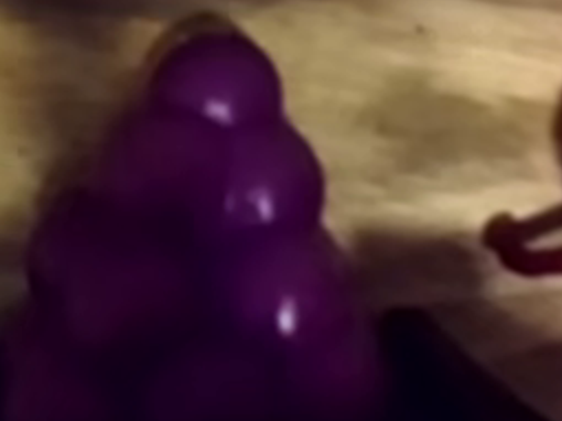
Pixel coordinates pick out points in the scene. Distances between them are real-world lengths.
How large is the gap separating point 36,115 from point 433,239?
67 millimetres

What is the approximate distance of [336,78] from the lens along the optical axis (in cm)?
13.2

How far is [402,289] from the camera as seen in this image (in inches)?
5.46

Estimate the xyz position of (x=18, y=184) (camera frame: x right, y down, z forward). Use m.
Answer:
(-0.042, -0.004, 0.134)

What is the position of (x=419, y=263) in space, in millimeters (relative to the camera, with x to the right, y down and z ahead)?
(23, 9, 138)

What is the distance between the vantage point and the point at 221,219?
0.355ft

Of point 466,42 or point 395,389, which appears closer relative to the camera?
point 395,389

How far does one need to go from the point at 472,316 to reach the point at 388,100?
0.127ft

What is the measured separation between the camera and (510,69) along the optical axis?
5.19 inches

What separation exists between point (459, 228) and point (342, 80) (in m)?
0.030

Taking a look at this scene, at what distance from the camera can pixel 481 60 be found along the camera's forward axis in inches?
5.18

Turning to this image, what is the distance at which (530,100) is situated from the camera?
133mm

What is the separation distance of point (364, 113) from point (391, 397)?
0.046 metres

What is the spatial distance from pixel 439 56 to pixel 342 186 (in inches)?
1.01

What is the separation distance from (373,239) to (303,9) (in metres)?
0.038

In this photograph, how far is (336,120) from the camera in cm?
13.3

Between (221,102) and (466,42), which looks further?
(466,42)

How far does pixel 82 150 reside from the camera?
13.4 centimetres

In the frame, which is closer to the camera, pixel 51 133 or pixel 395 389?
pixel 395 389

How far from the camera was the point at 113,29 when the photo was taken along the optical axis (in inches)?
5.12

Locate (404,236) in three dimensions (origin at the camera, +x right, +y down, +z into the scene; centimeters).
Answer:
(2.0, 0.4, 13.7)
